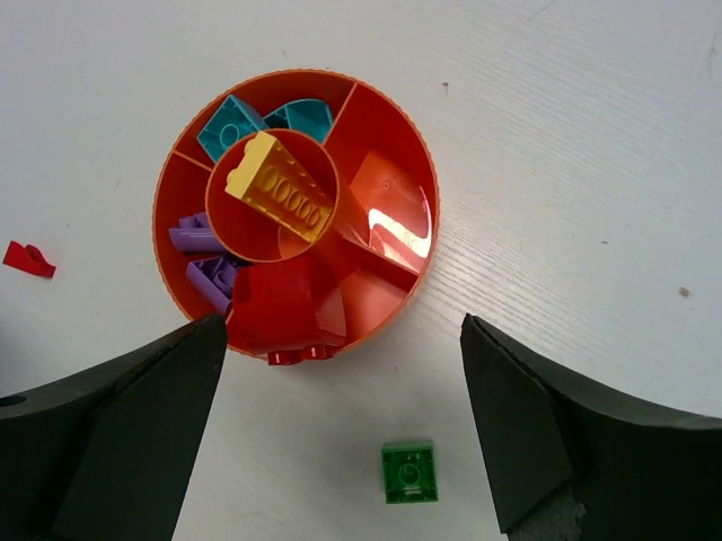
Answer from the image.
Which direction, right or left, is a sideways-moving arm going if it passes over the green lego at (408, 471) before the yellow lego at (280, 186)?
left
First claim: the green lego at (408, 471) is nearer the camera than the red brick at (282, 310). Second claim: the red brick at (282, 310) is nearer the camera than the green lego at (408, 471). Which is true, the first claim or the second claim?
the second claim
To have a horizontal scan of the image reach the green lego at (408, 471) before the red brick at (282, 310), should it begin at the right or left edge?
right
Reading the picture upward from its lower edge, which comes last, the green lego at (408, 471) or the yellow lego at (280, 186)?
the yellow lego
Sorting the red brick at (282, 310) and the yellow lego at (280, 186) by pixel row counted from the top, smallest first, which ends up first in the list: the red brick at (282, 310) or the yellow lego at (280, 186)?
the yellow lego
